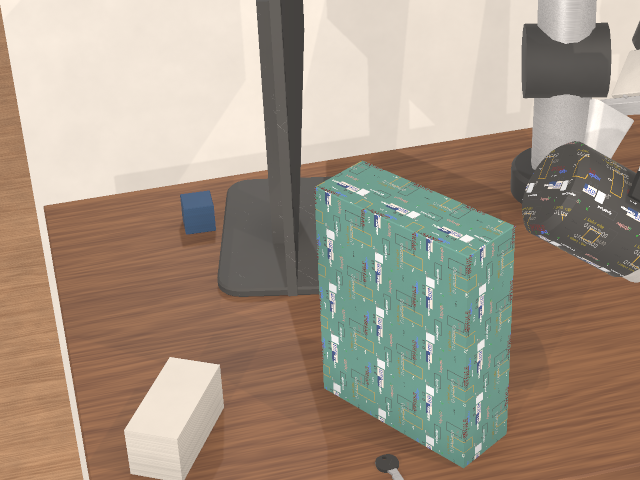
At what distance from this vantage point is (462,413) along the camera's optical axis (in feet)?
3.727

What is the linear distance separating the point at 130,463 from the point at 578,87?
0.602 meters

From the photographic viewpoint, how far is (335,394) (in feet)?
4.115

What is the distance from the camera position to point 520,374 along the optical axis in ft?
4.165

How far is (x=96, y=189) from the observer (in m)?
1.825

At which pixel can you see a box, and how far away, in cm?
(415, 309), 112.3 cm

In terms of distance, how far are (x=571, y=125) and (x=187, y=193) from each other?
41.4 cm

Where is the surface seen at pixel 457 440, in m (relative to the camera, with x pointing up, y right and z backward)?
(-0.166, 0.114, -1.156)

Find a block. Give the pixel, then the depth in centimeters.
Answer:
[174, 419], 116.1 centimeters

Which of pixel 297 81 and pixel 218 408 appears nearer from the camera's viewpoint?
pixel 218 408

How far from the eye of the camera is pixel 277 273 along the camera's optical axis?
1.406 meters

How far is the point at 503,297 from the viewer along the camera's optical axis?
43.81 inches

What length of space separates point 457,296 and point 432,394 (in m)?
0.113

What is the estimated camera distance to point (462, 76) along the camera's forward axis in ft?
6.147

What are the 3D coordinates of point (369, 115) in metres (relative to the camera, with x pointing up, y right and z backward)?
(0.167, 0.066, -1.869)

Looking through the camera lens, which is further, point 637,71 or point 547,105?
point 547,105

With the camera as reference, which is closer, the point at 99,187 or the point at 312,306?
the point at 312,306

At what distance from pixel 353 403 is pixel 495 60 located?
77.0 cm

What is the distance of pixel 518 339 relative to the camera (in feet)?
4.311
